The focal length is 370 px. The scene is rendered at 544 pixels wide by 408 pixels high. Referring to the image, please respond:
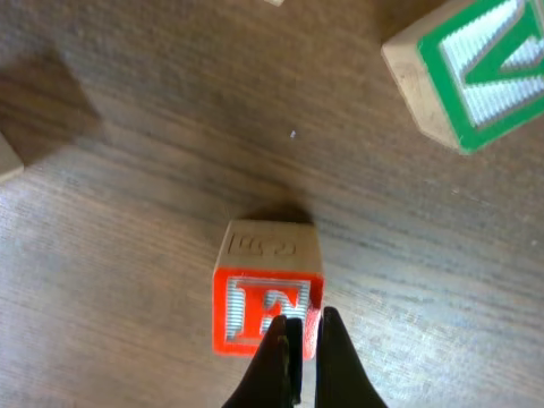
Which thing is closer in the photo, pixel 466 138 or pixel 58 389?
pixel 466 138

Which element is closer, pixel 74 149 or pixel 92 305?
pixel 74 149

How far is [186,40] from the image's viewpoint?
4.21 inches

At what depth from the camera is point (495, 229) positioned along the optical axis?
12.4cm

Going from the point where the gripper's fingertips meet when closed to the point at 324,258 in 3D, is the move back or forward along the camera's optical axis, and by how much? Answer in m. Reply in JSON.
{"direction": "forward", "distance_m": 0.036}

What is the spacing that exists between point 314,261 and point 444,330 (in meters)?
0.074

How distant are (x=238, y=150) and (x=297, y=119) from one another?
21 mm

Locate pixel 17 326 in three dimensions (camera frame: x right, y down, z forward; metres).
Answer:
(-0.098, 0.048, 0.148)

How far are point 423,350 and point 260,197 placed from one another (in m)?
0.092

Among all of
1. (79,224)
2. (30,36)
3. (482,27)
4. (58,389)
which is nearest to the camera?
(482,27)

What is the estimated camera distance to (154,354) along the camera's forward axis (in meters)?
0.150

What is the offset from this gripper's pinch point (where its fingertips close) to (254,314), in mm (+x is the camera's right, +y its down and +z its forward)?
(-10, -3, 10)

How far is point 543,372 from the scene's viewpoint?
0.147m

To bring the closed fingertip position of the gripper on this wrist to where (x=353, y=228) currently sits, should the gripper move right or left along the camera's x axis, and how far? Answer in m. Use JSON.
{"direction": "right", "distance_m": 0.023}

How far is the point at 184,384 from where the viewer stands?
156 mm

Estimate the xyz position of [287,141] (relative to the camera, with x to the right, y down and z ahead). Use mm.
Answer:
(5, -20, 116)

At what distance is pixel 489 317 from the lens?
0.138 meters

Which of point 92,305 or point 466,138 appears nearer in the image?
point 466,138

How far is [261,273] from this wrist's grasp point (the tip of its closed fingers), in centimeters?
1.8

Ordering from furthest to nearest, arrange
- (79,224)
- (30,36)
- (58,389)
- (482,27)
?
(58,389) > (79,224) > (30,36) > (482,27)

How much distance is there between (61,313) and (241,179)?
0.089 meters

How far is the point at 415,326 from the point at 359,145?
77 mm

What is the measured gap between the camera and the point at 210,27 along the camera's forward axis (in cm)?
10.5

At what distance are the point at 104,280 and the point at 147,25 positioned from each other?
89 millimetres

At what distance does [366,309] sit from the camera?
0.456 feet

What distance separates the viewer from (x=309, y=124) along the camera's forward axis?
11.4 cm

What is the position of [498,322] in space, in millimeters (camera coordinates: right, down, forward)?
(89, 47, 139)
